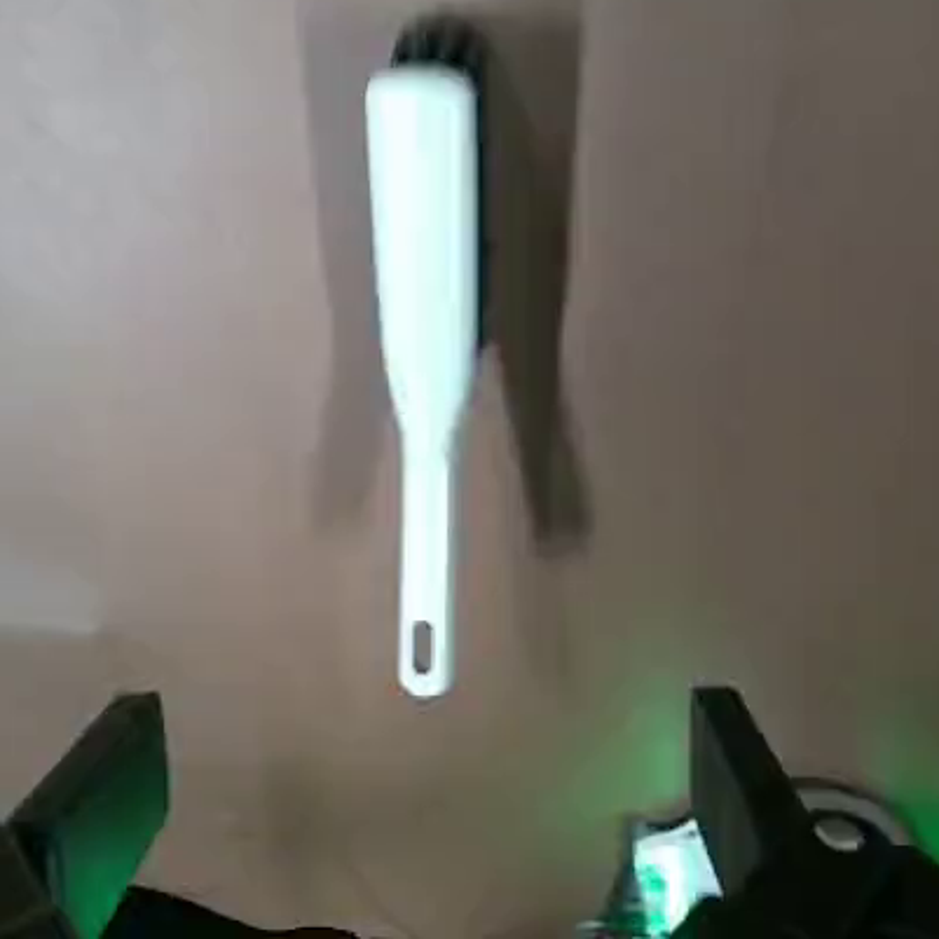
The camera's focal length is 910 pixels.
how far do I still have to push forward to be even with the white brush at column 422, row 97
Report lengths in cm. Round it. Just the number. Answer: 17
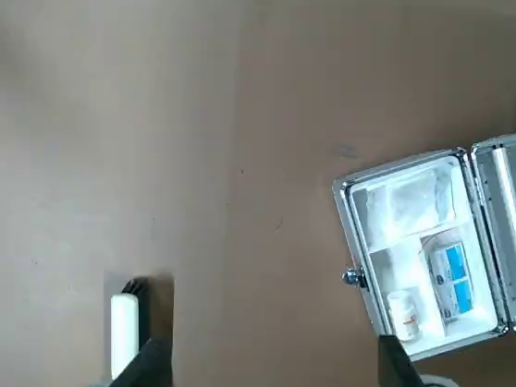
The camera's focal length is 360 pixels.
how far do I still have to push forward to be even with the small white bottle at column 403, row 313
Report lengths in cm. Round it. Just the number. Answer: 30
